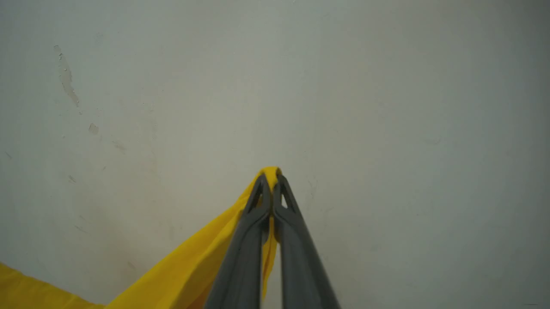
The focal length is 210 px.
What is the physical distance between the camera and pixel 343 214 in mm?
312

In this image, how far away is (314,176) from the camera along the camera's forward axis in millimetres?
306

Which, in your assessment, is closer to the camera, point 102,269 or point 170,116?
point 170,116

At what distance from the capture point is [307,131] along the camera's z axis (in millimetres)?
299

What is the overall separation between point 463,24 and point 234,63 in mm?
312

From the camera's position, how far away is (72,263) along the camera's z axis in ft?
1.178

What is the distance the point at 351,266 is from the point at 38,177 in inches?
20.54

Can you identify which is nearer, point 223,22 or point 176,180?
point 223,22

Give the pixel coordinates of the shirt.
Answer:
(184, 275)

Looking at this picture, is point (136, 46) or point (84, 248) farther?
point (84, 248)

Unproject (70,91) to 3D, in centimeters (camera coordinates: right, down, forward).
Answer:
(-31.1, -9.5, 31.6)

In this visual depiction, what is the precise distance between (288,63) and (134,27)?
0.743ft

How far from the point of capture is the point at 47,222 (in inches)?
13.58

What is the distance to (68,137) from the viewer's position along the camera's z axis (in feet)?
1.053

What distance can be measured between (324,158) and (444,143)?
16.8 cm

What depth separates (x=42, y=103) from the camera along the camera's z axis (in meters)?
0.316

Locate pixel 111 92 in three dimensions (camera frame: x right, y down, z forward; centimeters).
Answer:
(-24.1, -9.1, 31.2)

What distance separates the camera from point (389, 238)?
0.314 meters
